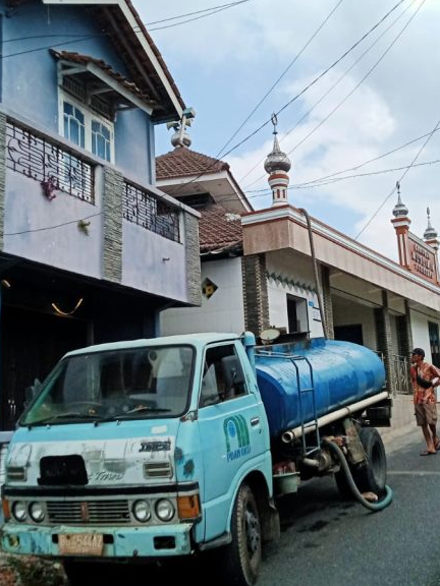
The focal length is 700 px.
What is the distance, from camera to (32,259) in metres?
8.78

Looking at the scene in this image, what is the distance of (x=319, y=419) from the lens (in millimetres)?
7853

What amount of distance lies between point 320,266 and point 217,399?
10.6 metres

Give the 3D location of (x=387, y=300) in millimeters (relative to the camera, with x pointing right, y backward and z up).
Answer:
(5108, -21017, -232)

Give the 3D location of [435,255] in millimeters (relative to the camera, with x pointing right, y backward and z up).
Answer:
(8542, -27227, 1474)

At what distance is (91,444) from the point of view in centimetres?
513

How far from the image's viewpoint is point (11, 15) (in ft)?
33.0

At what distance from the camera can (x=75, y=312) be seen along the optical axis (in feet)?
40.2

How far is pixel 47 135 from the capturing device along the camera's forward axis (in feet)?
30.6

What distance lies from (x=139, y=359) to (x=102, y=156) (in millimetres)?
6820

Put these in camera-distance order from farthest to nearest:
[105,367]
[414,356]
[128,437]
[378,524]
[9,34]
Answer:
[414,356], [9,34], [378,524], [105,367], [128,437]

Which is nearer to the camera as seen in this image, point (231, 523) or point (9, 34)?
point (231, 523)

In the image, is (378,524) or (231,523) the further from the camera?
(378,524)

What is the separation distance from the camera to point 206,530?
492cm

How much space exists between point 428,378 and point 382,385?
1327mm

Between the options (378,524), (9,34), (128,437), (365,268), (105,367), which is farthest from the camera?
(365,268)

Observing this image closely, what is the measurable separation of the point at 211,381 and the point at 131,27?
832 centimetres

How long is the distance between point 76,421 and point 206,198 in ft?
41.1

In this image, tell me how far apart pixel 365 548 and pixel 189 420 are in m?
2.57

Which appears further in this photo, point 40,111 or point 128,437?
point 40,111

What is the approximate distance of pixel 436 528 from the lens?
6976mm

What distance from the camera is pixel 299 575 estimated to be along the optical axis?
588 cm

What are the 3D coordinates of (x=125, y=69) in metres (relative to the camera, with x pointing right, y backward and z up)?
(-1.71, -12.91, 4.09)
